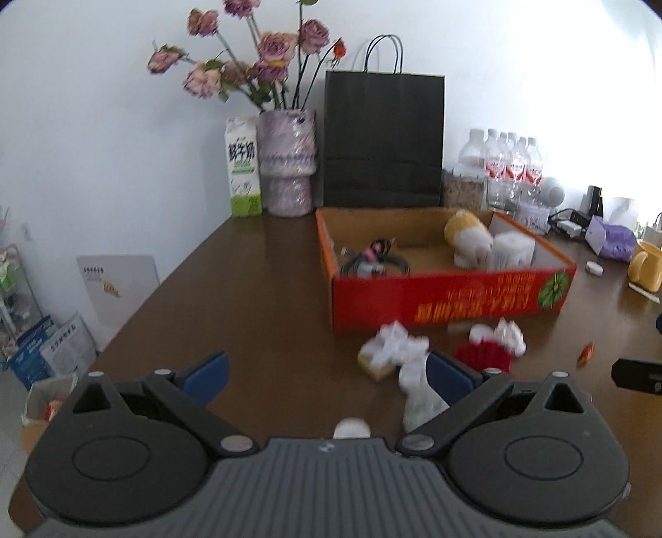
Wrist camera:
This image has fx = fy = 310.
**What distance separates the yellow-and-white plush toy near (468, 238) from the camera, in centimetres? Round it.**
around 42 centimetres

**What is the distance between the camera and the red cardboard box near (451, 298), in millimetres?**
around 304 millimetres

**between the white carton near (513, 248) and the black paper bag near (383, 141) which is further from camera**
the black paper bag

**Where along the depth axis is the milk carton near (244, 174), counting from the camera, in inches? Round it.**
around 26 inches

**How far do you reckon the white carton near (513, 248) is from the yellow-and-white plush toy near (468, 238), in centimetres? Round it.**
around 9 centimetres

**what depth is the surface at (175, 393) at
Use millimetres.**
around 78 millimetres

